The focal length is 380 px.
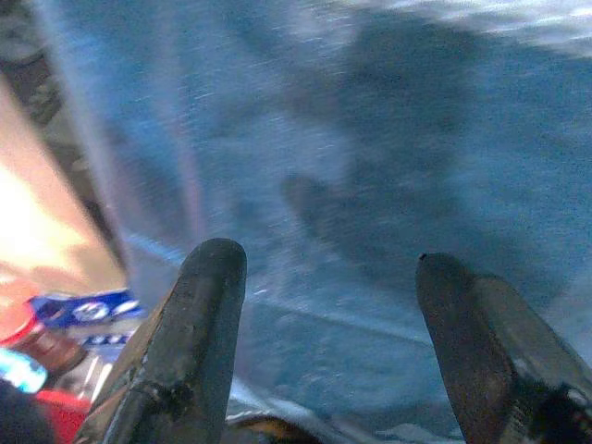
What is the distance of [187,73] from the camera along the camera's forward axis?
6.90 inches

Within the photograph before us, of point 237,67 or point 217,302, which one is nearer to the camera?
point 217,302

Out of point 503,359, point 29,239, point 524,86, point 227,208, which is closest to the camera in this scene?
point 503,359

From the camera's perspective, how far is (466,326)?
2.90 inches

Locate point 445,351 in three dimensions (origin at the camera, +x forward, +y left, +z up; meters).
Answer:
(0.085, -0.033, -0.030)

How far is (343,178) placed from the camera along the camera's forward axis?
19.9cm

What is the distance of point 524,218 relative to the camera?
19.4cm

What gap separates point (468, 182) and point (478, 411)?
13.7 centimetres

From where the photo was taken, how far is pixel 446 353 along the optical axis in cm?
8.5

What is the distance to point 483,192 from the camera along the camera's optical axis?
0.19 m

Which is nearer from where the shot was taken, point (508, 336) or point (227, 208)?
point (508, 336)

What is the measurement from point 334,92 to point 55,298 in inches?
26.91

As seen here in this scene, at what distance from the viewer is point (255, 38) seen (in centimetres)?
15.0

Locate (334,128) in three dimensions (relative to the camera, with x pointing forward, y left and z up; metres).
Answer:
(0.178, -0.017, 0.043)

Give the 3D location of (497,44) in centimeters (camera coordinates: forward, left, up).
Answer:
(13.1, -7.0, 6.2)

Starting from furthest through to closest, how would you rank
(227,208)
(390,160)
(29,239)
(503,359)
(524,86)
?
(29,239), (227,208), (390,160), (524,86), (503,359)

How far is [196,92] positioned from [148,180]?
88 mm

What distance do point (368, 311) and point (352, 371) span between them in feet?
0.31

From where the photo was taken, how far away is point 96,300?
2.157ft

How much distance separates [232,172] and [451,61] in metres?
0.12

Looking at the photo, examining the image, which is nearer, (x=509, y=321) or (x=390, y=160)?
(x=509, y=321)

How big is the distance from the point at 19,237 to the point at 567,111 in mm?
747

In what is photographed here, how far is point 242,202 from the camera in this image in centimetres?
23.0
